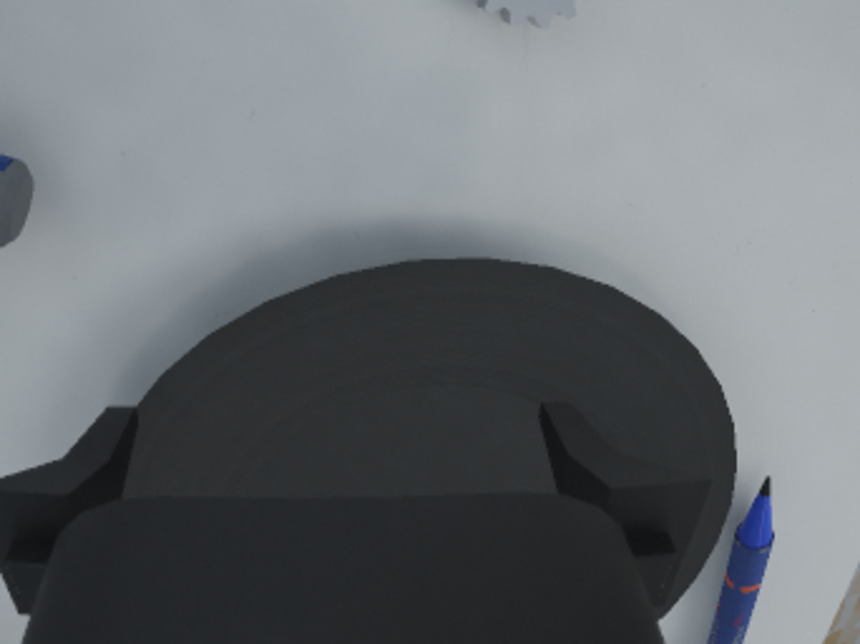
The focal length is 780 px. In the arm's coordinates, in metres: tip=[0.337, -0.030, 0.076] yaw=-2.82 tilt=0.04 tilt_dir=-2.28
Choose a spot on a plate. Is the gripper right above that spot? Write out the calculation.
Plate: at (433, 393)
Spot straight below the gripper: (330, 302)
Offset right in the image ~ 0.031 m
Offset up in the image ~ -0.038 m
Image right, in the arm's axes = (cos(yaw), sin(yaw)) = (cos(-2.82), sin(-2.82)) = (-0.949, -0.316)
Image up, in the arm's axes = (-sin(yaw), cos(yaw)) = (0.316, -0.949)
Move = offset right * image right + offset up * image up = 0.031 * (-0.949, -0.316) + (-0.038) * (0.316, -0.949) = (-0.041, 0.026) m
Goal = tip + move = (0.337, -0.030) + (-0.041, 0.026) = (0.296, -0.004) m
Length of the move = sqrt((-0.041)**2 + 0.026**2) = 0.049 m
Lined up (within 0.02 m)? 0.049 >= 0.02, so no
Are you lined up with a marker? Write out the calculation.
Marker: at (738, 597)
Spot straight below the gripper: (330, 302)
Offset right in the image ~ 0.165 m
Offset up in the image ~ -0.141 m
Image right, in the arm's axes = (cos(yaw), sin(yaw)) = (cos(-2.82), sin(-2.82)) = (-0.949, -0.316)
Image up, in the arm's axes = (-sin(yaw), cos(yaw)) = (0.316, -0.949)
Move = offset right * image right + offset up * image up = 0.165 * (-0.949, -0.316) + (-0.141) * (0.316, -0.949) = (-0.201, 0.082) m
Goal = tip + move = (0.337, -0.030) + (-0.201, 0.082) = (0.136, 0.052) m
Length of the move = sqrt((-0.201)**2 + 0.082**2) = 0.217 m
Lined up (within 0.02 m)? 0.217 >= 0.02, so no
